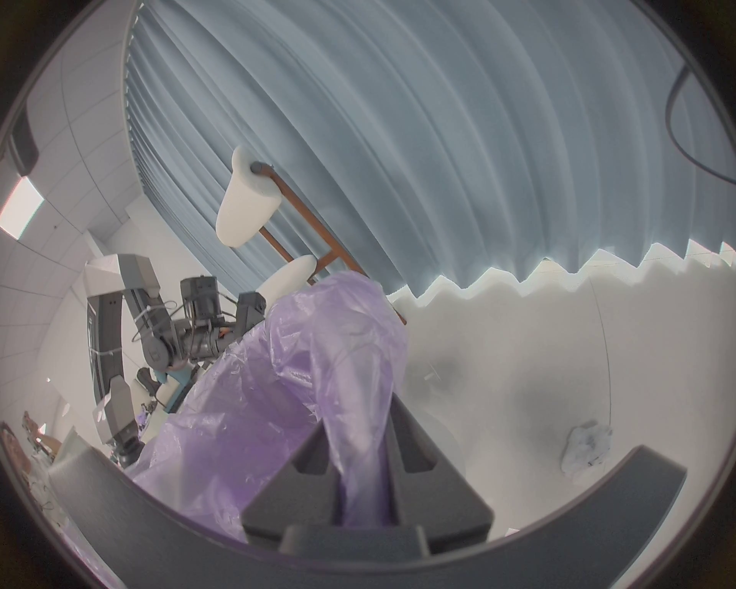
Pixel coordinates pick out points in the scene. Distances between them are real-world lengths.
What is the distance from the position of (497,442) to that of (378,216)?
712 mm

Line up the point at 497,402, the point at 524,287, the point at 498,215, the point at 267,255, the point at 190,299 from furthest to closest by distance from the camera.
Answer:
the point at 267,255 > the point at 524,287 > the point at 498,215 > the point at 497,402 > the point at 190,299

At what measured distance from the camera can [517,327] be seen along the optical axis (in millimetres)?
474

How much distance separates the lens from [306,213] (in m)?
0.533

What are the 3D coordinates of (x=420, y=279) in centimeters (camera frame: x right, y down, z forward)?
(21.6, -6.3, 78.0)

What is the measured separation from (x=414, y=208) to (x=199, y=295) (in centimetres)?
60.2

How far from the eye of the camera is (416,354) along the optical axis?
63.5 cm

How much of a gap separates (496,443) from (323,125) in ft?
3.128

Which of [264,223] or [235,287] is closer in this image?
[264,223]

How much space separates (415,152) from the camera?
0.453 metres

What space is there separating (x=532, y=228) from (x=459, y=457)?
62.4 cm

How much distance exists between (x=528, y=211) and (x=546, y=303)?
0.880 feet

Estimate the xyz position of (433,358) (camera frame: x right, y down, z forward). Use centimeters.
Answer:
(20.9, 19.8, 58.5)

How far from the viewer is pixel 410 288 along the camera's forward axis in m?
0.780

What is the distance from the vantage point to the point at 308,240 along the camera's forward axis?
92.6 centimetres

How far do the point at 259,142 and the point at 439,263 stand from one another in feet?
2.731

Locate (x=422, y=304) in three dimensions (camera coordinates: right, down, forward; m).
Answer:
(0.228, 0.040, 0.796)

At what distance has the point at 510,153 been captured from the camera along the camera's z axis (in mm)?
354

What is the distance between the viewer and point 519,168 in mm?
373

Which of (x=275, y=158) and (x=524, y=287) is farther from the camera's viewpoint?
(x=275, y=158)

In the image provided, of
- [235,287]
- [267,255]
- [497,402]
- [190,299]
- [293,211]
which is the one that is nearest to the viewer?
[190,299]

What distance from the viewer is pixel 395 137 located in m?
0.426

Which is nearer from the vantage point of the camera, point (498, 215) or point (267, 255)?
point (498, 215)
